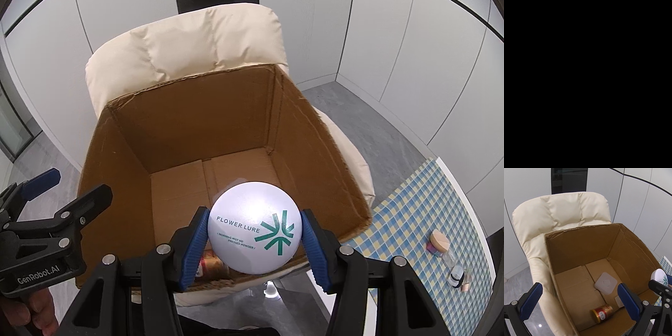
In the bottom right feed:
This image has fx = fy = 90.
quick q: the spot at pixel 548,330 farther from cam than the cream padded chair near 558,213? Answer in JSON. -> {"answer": true}
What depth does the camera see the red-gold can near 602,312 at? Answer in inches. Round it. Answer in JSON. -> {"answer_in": 9}
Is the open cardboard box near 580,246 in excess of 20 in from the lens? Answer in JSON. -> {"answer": false}
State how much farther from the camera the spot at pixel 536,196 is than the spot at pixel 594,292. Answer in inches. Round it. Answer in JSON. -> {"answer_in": 6}
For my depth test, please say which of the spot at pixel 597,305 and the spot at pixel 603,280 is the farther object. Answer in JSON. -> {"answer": "spot at pixel 603,280"}
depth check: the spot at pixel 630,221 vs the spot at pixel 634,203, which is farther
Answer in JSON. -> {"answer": "spot at pixel 630,221"}
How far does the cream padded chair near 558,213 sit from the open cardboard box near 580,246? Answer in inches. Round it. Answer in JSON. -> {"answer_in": 8}
